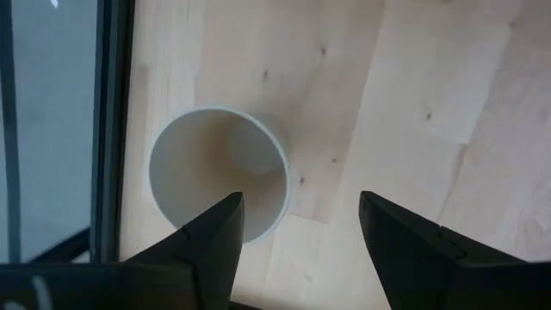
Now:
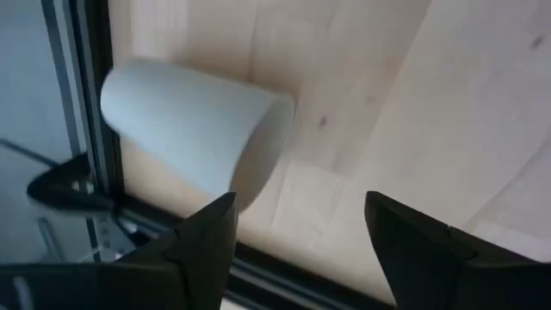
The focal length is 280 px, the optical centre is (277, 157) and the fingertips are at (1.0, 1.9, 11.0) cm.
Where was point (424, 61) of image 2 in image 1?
[366, 130]
